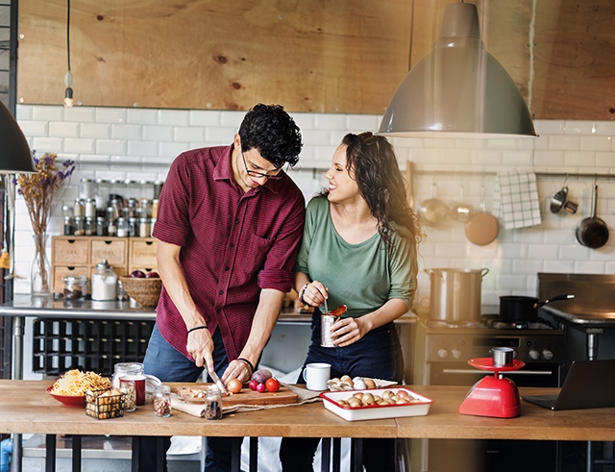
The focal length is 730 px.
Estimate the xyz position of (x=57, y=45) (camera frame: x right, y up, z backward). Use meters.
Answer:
(-1.65, 1.25, -4.82)

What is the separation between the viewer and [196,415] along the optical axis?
2211 mm

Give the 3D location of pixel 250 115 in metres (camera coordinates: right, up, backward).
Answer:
(-0.20, 0.41, -2.52)

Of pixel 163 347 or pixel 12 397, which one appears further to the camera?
pixel 163 347

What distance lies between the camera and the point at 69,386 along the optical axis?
2291mm

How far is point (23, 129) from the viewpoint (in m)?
4.82

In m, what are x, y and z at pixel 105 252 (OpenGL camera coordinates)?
(-1.29, -0.10, -4.67)

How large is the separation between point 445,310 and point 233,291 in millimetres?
1744

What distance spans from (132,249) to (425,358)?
1972mm

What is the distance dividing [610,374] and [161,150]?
3.45m

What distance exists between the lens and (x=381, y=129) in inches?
88.7

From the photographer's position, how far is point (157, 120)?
4875mm

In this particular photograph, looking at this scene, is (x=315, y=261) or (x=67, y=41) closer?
(x=315, y=261)

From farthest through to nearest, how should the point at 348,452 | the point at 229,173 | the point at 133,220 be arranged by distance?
the point at 133,220, the point at 348,452, the point at 229,173

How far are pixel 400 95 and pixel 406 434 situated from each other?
0.99 metres

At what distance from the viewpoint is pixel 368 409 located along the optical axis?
219 cm

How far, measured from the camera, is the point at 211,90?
4.86m

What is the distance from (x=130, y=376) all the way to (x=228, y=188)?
830 millimetres

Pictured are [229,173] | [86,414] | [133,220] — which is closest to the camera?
[86,414]

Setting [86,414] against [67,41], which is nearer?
[86,414]

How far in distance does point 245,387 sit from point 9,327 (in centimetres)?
270

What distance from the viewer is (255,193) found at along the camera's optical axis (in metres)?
2.82

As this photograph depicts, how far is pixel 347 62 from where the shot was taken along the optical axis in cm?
488
